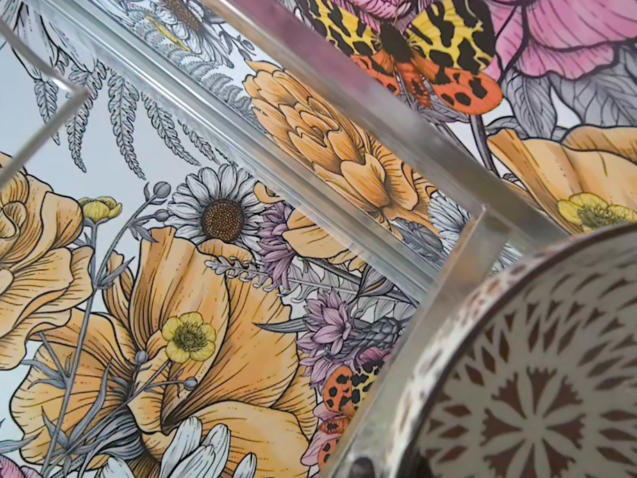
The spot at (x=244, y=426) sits 61.3 cm from the camera.
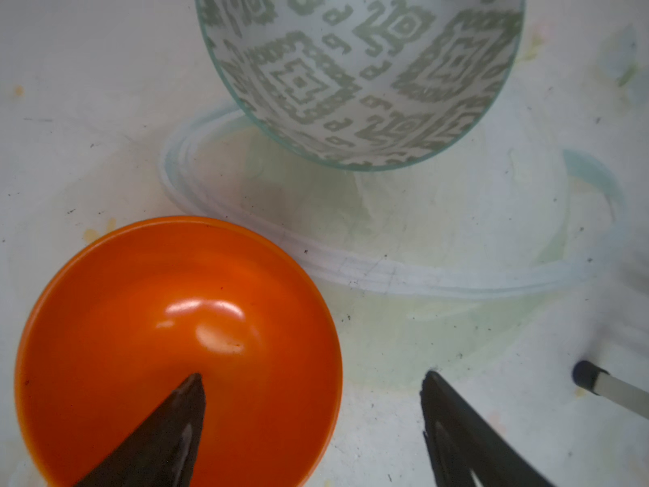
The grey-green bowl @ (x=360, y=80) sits 14.2 cm from the camera.
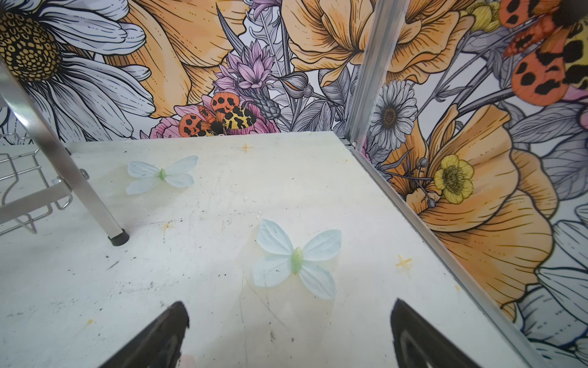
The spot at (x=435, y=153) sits 32.2 cm from the camera.
